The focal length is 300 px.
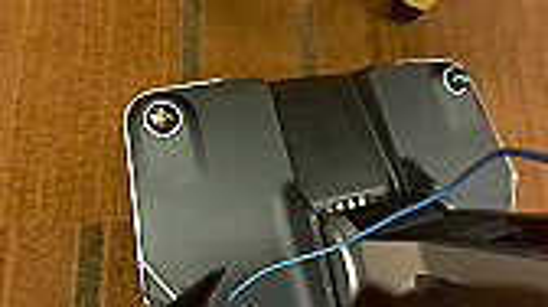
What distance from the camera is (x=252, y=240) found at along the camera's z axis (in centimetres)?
40.4

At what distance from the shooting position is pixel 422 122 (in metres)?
0.536

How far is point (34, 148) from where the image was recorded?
2.109 feet

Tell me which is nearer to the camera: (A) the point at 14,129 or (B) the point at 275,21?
(A) the point at 14,129

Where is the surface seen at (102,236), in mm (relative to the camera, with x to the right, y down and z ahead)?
(-375, 182, 647)

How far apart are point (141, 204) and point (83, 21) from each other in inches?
22.41

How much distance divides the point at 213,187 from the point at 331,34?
65.4 cm

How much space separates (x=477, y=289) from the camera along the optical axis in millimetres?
207

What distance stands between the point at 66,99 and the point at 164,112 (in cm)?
39.6

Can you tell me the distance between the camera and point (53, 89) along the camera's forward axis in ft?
2.194

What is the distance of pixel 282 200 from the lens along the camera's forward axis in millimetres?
426

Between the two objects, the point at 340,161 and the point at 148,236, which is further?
the point at 340,161

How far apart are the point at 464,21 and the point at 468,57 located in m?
0.132

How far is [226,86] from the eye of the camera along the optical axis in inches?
18.55

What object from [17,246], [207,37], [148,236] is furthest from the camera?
[207,37]

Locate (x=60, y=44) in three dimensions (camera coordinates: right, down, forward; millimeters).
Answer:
(-497, -255, 688)

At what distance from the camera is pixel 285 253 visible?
404mm

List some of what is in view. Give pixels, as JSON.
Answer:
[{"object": "blue cable", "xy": [468, 174]}]
